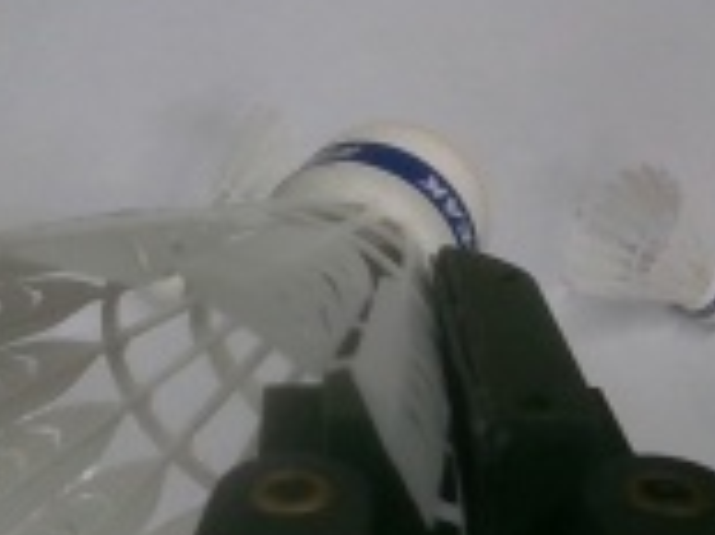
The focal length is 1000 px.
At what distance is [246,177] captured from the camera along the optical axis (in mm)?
365

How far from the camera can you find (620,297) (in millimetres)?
461

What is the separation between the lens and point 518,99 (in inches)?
18.77

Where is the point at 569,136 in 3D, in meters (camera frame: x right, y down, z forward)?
(0.100, -0.062, 0.480)

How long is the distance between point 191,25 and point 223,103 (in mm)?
38

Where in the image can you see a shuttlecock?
(223, 325)

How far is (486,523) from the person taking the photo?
0.259ft

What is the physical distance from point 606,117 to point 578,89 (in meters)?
0.019

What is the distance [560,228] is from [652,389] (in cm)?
8.3

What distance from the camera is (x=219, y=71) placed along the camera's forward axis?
42.5 cm

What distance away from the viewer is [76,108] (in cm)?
39.7

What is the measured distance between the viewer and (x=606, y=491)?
2.86 inches

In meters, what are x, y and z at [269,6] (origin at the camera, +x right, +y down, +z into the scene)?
(-0.039, -0.115, 0.443)

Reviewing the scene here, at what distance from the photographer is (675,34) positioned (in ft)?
1.725
